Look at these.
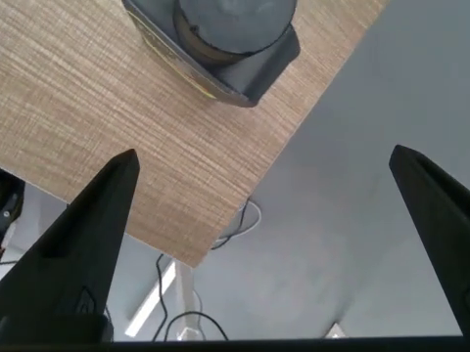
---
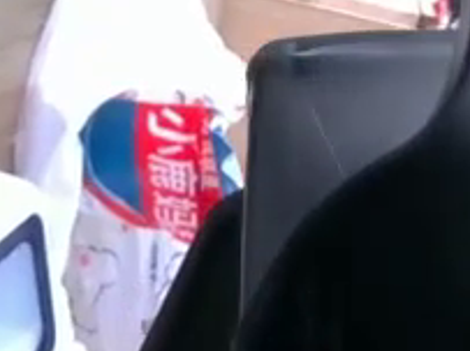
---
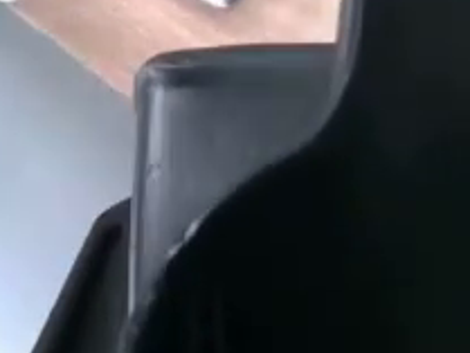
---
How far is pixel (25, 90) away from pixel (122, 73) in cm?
137.7

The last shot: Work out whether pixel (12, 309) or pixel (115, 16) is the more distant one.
pixel (12, 309)

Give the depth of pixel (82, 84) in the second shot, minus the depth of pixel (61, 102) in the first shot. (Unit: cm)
25.7

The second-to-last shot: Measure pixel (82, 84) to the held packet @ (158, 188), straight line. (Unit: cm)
8.3

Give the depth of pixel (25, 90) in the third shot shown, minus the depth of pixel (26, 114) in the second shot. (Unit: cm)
138.2

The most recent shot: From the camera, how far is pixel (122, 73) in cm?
55.1

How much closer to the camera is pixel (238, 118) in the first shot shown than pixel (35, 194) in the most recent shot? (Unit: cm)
149.2

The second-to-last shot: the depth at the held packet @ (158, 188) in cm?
49.6

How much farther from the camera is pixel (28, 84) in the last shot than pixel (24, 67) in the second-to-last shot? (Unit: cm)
136.8

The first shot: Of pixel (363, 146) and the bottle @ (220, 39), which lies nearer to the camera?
bottle @ (220, 39)

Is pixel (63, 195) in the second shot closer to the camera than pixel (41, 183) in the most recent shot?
yes

